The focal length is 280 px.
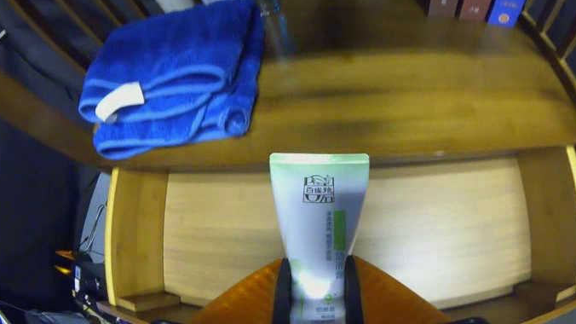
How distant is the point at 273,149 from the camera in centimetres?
23.2

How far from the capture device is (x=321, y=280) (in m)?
0.12

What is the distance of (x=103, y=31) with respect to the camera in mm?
255

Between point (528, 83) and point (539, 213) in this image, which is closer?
point (528, 83)

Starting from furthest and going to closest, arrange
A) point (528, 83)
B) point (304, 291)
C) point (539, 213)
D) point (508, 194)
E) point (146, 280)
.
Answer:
1. point (146, 280)
2. point (508, 194)
3. point (539, 213)
4. point (528, 83)
5. point (304, 291)

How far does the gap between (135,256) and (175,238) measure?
0.07 metres

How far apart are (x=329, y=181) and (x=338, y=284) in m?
0.06

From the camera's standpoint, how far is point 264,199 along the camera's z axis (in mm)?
341

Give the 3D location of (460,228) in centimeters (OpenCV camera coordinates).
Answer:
(19.7, 9.2, 27.1)

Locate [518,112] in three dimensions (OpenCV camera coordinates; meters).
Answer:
(0.209, -0.051, 0.188)

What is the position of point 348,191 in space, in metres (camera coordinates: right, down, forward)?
(0.026, 0.015, 0.118)

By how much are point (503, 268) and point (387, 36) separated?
343 millimetres

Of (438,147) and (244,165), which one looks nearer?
(438,147)

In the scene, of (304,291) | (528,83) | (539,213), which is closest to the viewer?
(304,291)

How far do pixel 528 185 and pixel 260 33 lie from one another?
0.38m

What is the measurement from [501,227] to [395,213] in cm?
14.0

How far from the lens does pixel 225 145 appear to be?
24.4 centimetres

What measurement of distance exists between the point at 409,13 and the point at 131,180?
0.40 meters

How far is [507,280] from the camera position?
233 mm

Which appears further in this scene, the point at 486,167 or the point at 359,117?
the point at 486,167

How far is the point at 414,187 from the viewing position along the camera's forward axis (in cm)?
30.1

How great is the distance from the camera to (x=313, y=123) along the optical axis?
23.3cm

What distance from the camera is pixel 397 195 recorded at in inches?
11.93
